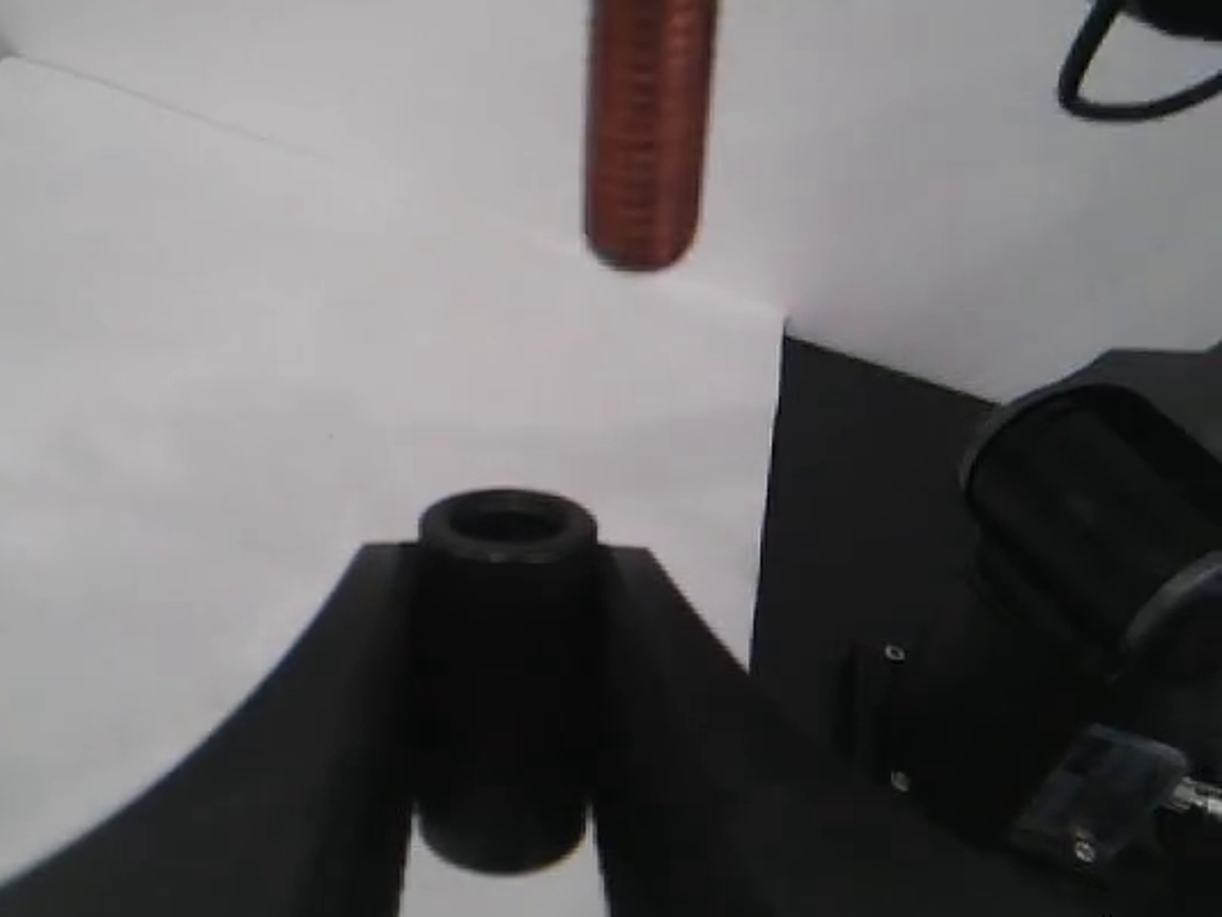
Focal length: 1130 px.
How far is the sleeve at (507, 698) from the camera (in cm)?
10.9
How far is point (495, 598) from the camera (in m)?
0.103
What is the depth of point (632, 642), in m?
0.094
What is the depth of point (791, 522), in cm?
61.0
